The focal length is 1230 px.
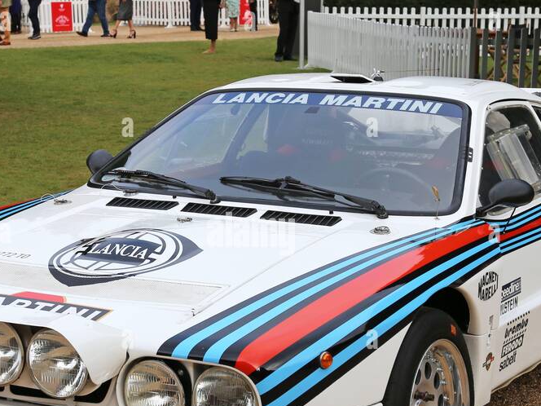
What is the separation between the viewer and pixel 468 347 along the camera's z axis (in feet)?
16.3

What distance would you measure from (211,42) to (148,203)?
69.1 ft

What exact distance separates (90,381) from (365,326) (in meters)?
0.95

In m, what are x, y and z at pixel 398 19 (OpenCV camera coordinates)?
(2.30, -3.29, 22.31)

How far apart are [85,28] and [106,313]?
2791cm

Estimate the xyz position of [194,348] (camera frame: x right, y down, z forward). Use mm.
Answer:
(-242, 462, 3881)

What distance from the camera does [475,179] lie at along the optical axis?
5275 millimetres

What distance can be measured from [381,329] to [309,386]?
16.4 inches

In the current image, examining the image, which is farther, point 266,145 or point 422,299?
point 266,145

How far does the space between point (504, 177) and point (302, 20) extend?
18.3 metres

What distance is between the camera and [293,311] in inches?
163

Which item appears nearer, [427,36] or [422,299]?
[422,299]

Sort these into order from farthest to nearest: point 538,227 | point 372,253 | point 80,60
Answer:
point 80,60
point 538,227
point 372,253

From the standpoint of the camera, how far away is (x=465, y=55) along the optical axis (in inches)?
741

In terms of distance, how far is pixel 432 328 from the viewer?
450 cm

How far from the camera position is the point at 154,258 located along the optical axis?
4567 mm

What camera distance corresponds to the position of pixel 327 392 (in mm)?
4006

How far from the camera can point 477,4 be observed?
83.3ft

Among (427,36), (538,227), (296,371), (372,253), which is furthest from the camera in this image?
(427,36)

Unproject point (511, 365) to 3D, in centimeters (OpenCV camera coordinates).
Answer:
(104, 70, 529)

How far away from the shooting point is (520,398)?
20.1ft

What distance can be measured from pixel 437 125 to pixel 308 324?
1.75m

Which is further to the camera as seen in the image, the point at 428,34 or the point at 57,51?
the point at 57,51
